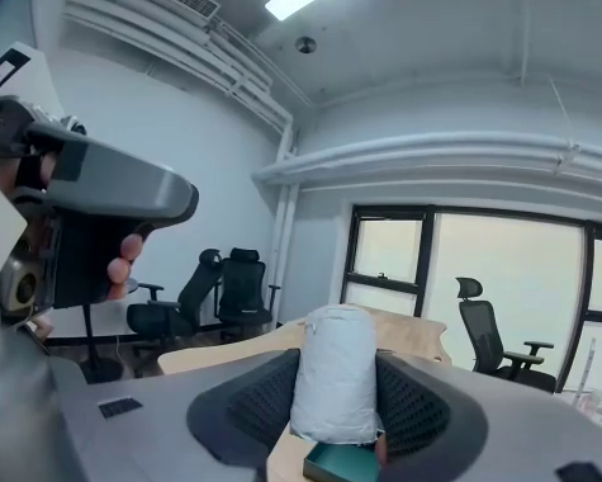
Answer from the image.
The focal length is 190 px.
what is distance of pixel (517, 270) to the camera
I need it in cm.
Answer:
103.9 cm
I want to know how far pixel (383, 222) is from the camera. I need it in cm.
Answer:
201.7 cm
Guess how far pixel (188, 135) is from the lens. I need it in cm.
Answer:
176.3 cm
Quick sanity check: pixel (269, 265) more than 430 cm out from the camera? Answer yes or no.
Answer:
no
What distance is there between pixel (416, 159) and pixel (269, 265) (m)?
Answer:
1.991 m
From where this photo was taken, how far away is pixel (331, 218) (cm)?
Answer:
211.3 cm
